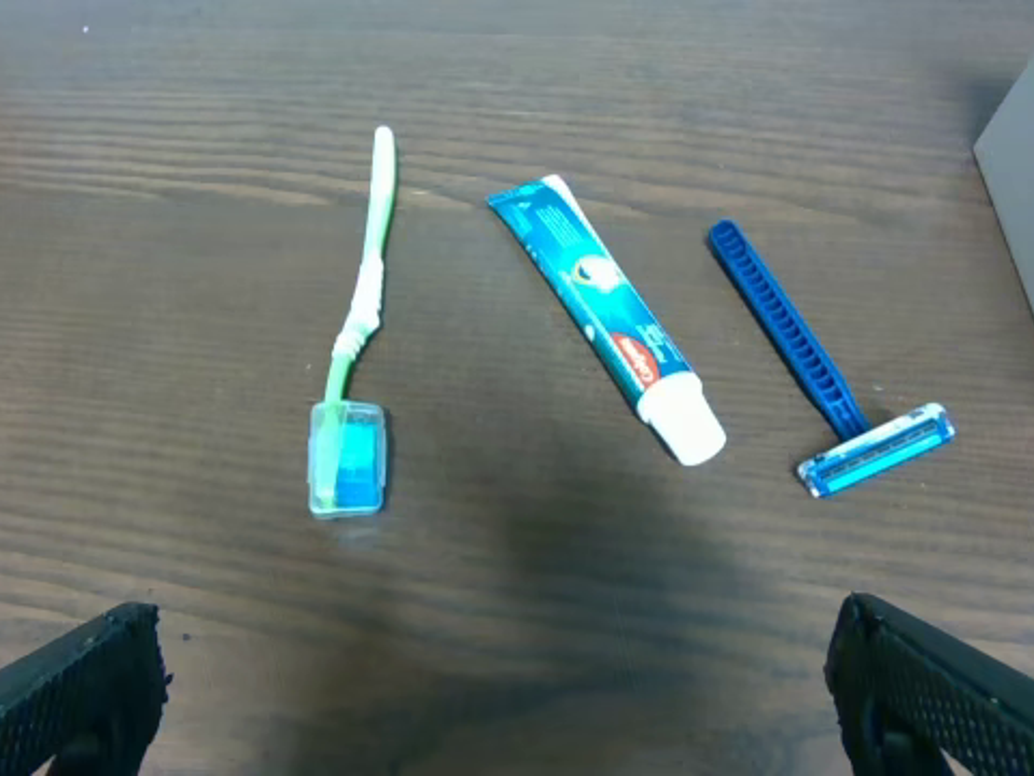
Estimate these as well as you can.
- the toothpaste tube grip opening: 0.023 metres
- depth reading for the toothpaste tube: 0.221 metres
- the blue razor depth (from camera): 0.214 metres
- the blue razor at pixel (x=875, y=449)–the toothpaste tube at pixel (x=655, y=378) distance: 0.070 metres
